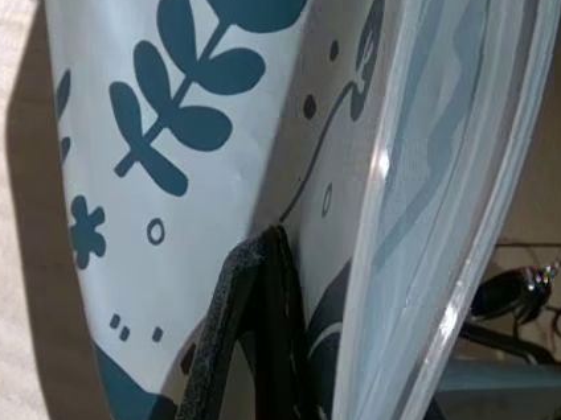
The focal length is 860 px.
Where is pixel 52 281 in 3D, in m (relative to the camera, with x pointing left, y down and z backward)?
(0.058, 0.018, -0.214)

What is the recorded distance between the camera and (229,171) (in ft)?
0.460

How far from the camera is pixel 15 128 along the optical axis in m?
0.235

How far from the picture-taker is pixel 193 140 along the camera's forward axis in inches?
5.64

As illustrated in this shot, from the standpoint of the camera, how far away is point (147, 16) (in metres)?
0.147

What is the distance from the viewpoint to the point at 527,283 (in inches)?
23.82

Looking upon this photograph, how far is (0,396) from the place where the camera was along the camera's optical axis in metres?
0.195

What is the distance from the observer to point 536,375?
0.872 metres

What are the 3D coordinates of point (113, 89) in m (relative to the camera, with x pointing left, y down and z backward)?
(0.029, -0.021, -0.151)

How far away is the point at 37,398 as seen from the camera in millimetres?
198

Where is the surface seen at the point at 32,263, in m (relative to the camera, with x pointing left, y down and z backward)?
(0.063, 0.014, -0.215)

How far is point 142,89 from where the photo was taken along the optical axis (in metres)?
0.148
